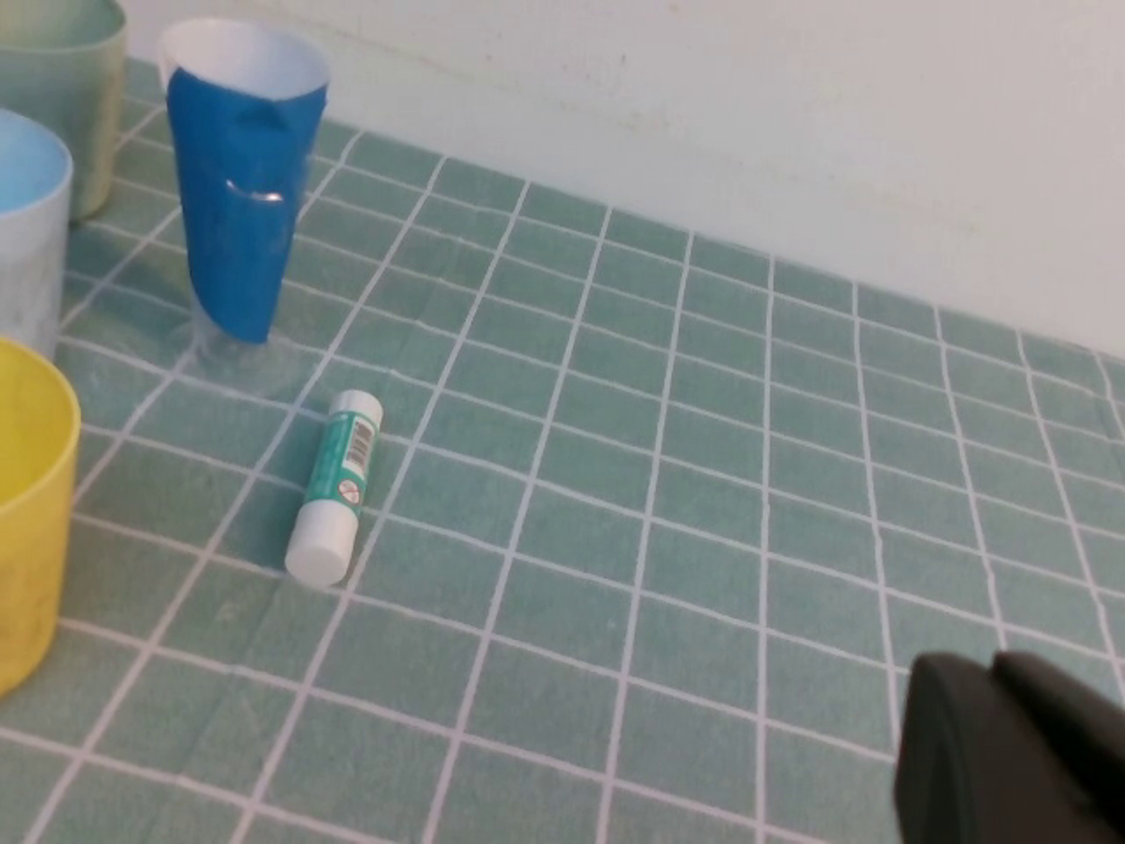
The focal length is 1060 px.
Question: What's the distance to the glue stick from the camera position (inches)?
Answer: 13.8 inches

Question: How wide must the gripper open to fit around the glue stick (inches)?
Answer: 0.7 inches

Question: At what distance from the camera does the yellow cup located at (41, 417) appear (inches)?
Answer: 11.2 inches

